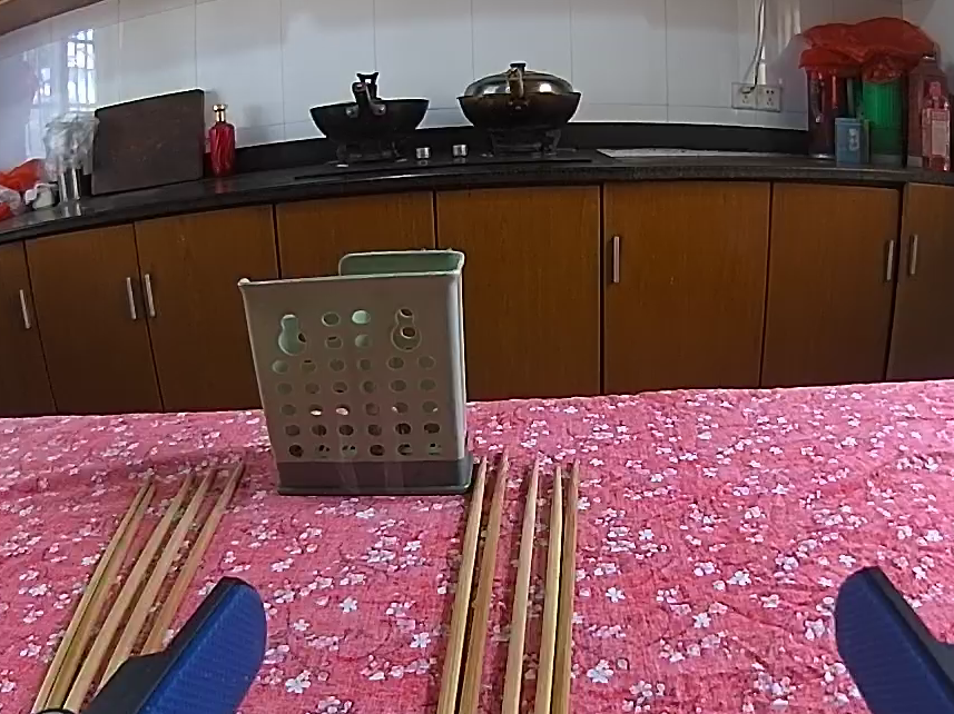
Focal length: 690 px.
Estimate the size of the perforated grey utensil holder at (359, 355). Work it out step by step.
True span ~ 15.2 cm
Opposite edges: (351, 255), (361, 494)
Span in the image = sqrt((361 - 351)**2 + (494 - 255)**2) = 239 px
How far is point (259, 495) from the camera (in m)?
0.42
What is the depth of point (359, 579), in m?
0.33
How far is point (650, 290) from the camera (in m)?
1.59
